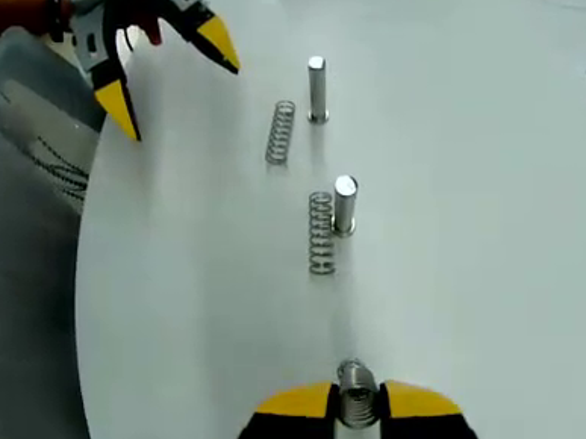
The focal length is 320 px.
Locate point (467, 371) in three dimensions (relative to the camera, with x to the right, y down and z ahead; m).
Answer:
(0.108, 0.099, 0.165)

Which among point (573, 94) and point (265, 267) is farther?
point (573, 94)

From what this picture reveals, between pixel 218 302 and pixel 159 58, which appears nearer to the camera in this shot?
pixel 218 302

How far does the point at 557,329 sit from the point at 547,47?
14.26 inches

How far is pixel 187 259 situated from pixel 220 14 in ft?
0.990

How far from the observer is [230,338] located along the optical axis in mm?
193

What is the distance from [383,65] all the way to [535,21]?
0.299m

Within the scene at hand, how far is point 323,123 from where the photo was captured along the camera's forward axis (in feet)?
0.804

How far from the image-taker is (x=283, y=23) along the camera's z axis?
1.008ft

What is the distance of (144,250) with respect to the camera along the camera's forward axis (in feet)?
0.731

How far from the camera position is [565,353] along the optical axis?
0.155 m

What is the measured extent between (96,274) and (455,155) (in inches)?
11.90

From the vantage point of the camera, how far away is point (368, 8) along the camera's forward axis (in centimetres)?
30.9

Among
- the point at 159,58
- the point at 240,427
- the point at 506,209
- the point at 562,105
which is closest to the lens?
the point at 240,427

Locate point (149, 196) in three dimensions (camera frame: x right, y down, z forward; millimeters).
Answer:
(-117, -19, 240)

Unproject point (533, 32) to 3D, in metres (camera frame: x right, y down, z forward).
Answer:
(0.308, -0.268, 0.287)

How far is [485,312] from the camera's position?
0.583ft

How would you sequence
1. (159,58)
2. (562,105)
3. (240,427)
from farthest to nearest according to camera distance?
(159,58) > (562,105) > (240,427)

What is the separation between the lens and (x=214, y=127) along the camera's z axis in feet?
0.842

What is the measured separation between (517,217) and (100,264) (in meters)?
0.329

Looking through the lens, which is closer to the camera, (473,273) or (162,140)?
(473,273)

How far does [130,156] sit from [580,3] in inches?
32.70

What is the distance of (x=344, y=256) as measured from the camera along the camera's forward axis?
20.4 cm
